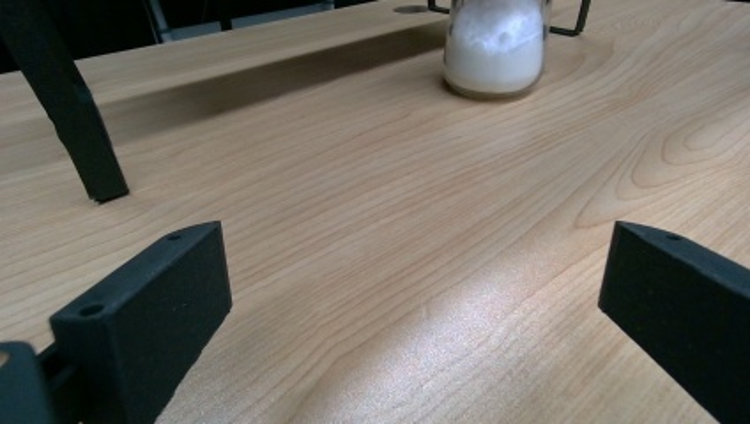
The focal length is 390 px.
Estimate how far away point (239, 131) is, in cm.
34.2
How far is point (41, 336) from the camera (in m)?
0.180
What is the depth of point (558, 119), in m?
0.329
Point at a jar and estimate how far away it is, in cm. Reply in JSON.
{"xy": [497, 29], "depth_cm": 33.2}
